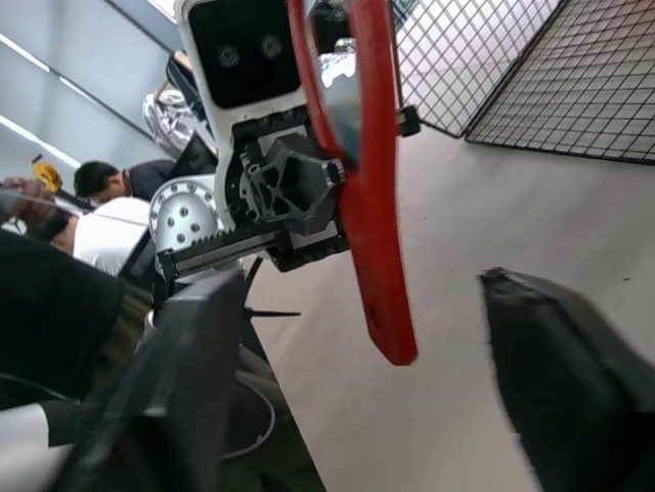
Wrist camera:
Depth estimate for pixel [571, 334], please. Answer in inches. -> 3
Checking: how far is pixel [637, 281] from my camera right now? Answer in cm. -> 21
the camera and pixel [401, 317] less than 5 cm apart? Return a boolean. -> false
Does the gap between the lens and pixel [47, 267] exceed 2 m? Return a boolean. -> false
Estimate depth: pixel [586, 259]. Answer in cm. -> 23
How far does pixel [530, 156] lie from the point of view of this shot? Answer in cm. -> 31
